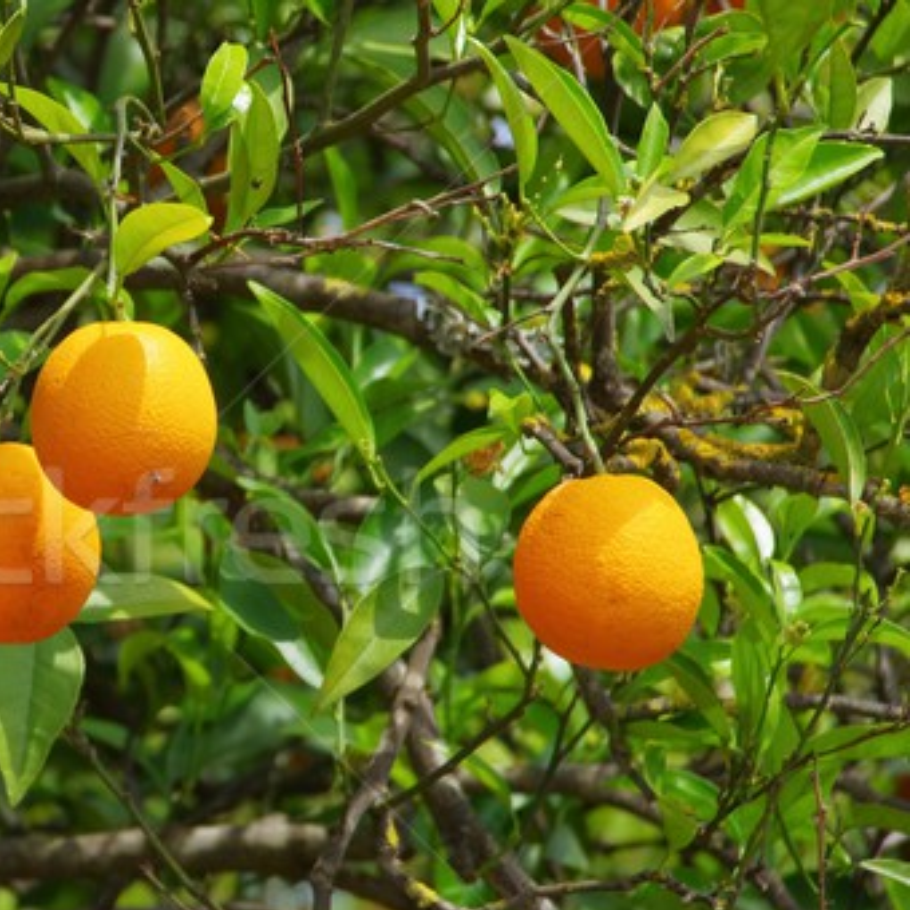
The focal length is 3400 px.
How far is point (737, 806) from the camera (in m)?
1.395
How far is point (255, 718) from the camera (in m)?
1.719
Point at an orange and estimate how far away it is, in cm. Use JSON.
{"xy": [1, 547], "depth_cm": 122.9}
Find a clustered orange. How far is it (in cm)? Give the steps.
Location: (608, 571)
Opposite edges: (571, 480), (649, 665)
Size in the image = √((649 - 571)² + (665 - 480)²) = 201 px
Real size ≈ 7.1 cm
Depth = focal length × real size / size in the image = 3400 × 7.1 / 201 = 120.1 cm
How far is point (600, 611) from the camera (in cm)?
120.6
